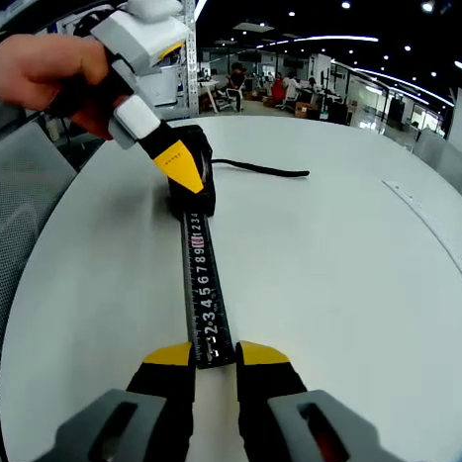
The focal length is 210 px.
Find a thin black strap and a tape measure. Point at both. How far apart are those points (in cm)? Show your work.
Thin black strap: at (249, 167), depth ≈ 29.1 cm
Tape measure: at (208, 323), depth ≈ 12.2 cm
Gap across the image ≈ 16.9 cm
Depth gap = 29.1 − 12.2 = 16.9 cm
Straight-line distance = √(gap across the image² + depth gap²) = √(16.9² + 16.9²) = 23.9 cm
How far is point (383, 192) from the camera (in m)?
0.272
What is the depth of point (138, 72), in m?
0.805
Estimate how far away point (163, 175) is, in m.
0.291
